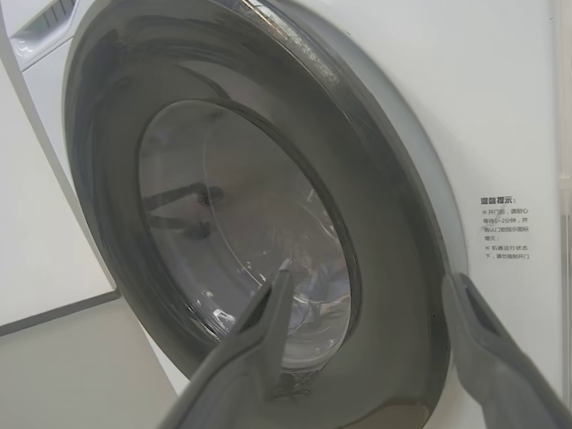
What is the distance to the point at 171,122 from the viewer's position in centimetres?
40.0

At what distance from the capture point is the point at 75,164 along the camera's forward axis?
48.1 centimetres

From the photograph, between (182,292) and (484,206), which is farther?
(182,292)

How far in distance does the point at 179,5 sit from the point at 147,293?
36.8 centimetres

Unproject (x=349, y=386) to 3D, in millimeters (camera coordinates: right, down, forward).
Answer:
(56, 160, 336)

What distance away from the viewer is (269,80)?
0.268 meters

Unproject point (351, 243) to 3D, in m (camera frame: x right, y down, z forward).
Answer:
(0.049, 0.022, 0.285)

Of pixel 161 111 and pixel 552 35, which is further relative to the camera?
pixel 161 111

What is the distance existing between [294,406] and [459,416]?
17.6cm

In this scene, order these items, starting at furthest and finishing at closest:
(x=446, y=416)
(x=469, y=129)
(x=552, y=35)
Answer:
1. (x=446, y=416)
2. (x=469, y=129)
3. (x=552, y=35)

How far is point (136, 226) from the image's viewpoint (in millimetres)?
517

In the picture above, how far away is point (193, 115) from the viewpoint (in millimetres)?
378

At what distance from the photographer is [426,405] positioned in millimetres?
276

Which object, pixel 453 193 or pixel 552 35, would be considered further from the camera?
pixel 453 193

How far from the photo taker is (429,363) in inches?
10.18

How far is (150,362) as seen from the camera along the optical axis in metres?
1.213

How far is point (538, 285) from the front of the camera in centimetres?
23.7

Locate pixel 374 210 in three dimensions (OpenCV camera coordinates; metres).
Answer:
(0.057, -0.003, 0.248)

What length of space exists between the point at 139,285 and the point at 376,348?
353 mm

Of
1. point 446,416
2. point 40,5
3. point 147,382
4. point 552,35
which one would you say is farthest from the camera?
point 147,382

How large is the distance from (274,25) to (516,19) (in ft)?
0.455

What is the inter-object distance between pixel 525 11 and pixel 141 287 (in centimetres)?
50.7

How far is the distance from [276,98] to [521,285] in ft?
0.712
